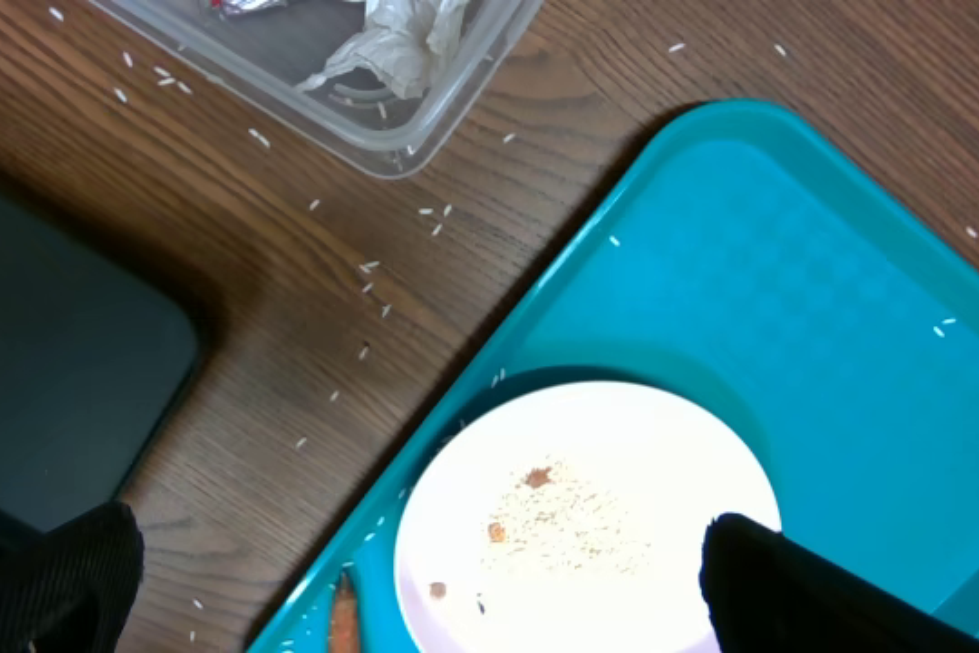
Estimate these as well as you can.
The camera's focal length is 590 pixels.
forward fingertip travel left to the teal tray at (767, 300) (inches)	7.3
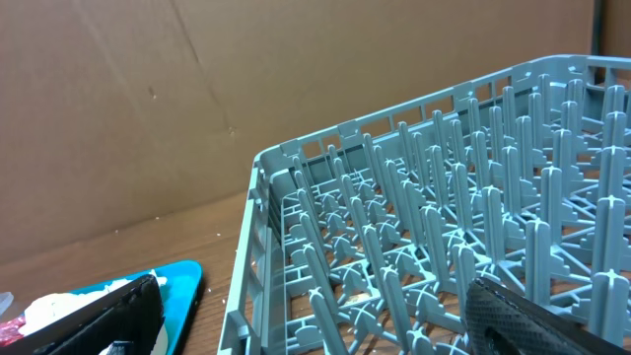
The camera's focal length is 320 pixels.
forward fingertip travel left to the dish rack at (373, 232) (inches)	6.1
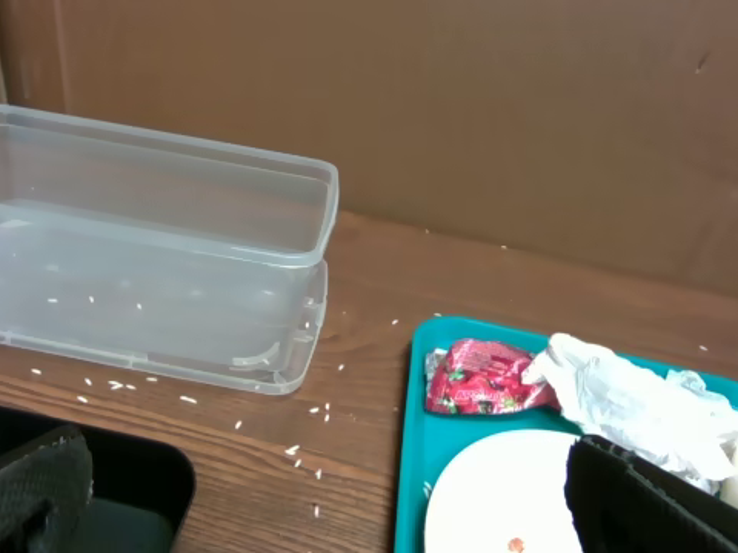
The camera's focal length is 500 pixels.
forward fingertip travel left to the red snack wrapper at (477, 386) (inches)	8.0
